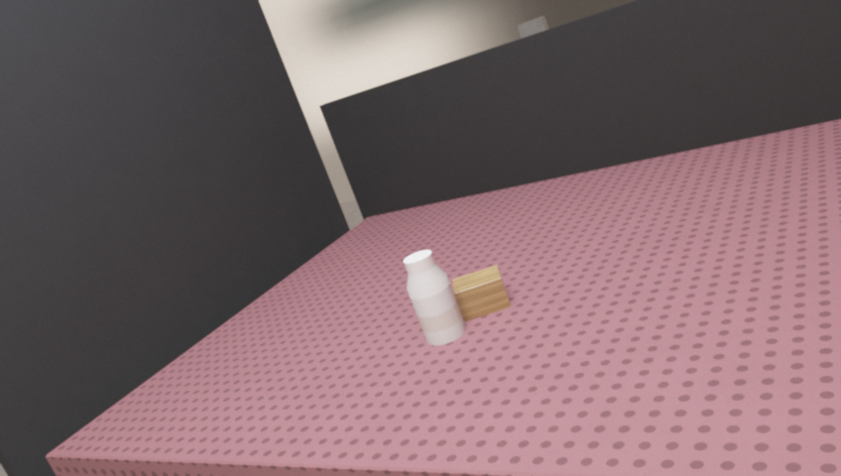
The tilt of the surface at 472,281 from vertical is 90 deg.
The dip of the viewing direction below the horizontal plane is 15 deg.
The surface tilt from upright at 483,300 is 0 deg.
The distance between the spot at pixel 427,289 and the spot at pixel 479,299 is 7.2 centimeters.
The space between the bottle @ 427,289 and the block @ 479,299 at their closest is 0.4 centimeters.
